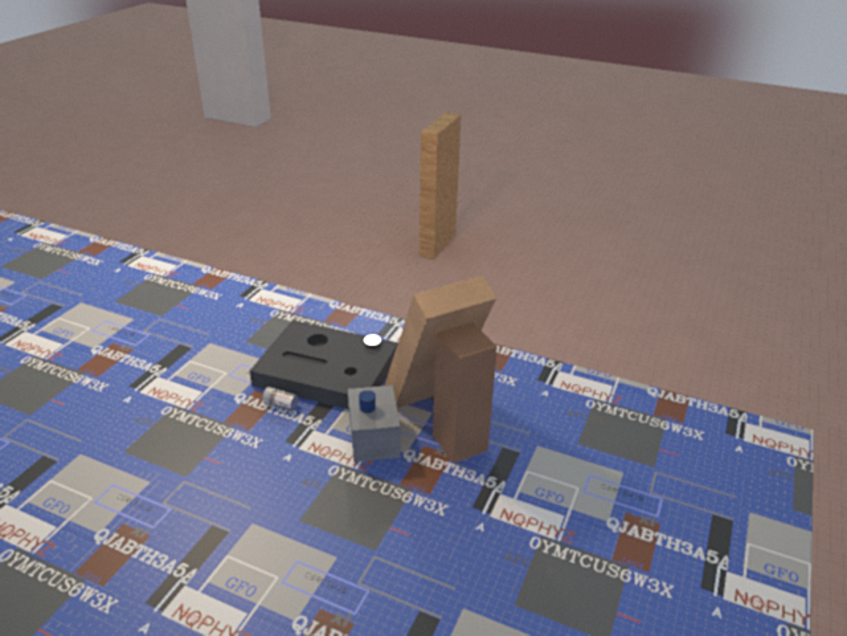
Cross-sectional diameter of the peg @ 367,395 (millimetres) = 25
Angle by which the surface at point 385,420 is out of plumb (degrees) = 88
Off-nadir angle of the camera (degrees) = 55
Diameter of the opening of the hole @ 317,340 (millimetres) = 37
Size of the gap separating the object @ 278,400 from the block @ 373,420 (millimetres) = 91
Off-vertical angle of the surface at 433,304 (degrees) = 67
